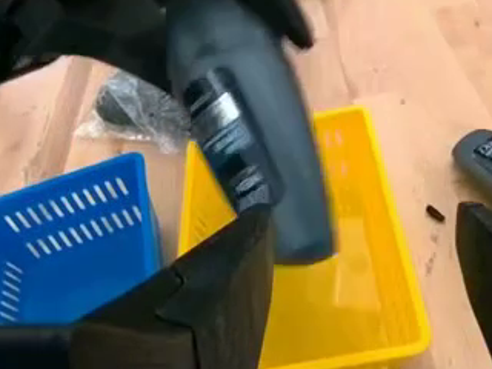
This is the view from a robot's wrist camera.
Straight-line distance, gripper fingertips to the yellow basket at pixel (349, 326), in cm? Roughly is fine. -> Approx. 18 cm.
